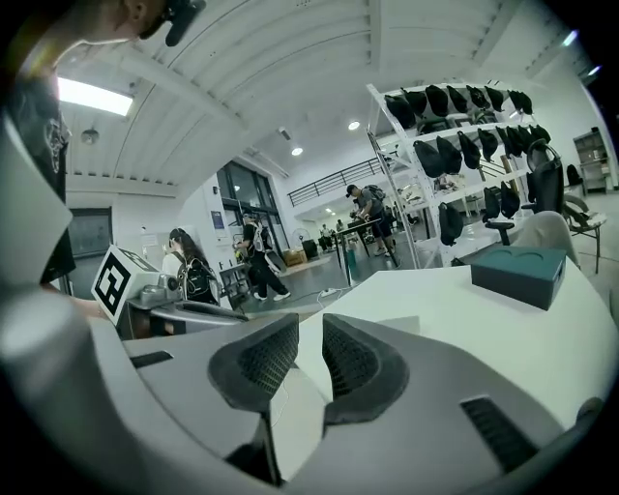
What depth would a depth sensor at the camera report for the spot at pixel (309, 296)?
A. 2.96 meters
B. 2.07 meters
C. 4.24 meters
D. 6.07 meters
B
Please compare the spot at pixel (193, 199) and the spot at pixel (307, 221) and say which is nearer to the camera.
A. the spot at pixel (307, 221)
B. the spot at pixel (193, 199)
B
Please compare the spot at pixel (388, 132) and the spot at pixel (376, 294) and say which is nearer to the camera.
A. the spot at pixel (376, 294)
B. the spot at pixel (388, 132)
A
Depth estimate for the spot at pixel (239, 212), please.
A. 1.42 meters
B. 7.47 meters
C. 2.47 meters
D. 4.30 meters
D
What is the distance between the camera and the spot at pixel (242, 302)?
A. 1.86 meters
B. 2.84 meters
B
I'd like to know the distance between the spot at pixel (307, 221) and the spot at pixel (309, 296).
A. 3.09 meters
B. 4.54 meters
B
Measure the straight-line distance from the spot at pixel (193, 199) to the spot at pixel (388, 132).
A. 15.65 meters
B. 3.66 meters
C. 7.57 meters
B
